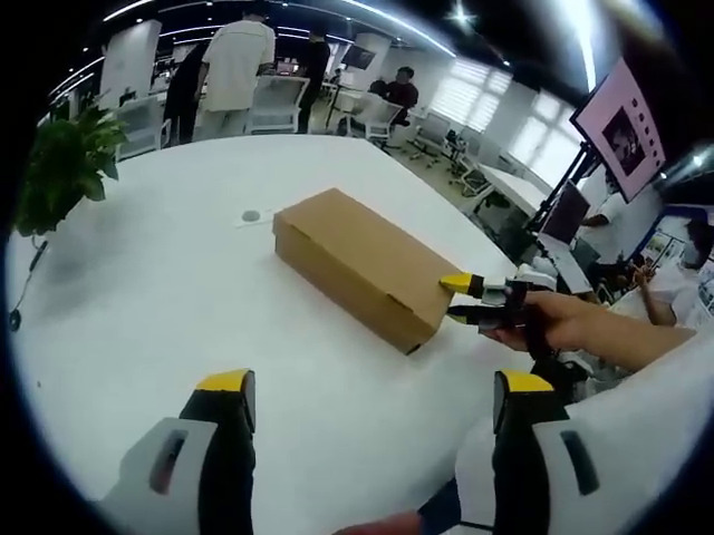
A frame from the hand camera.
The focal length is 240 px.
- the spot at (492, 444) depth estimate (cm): 27.0
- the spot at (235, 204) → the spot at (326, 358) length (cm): 39.6
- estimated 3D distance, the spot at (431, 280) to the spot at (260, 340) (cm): 26.5
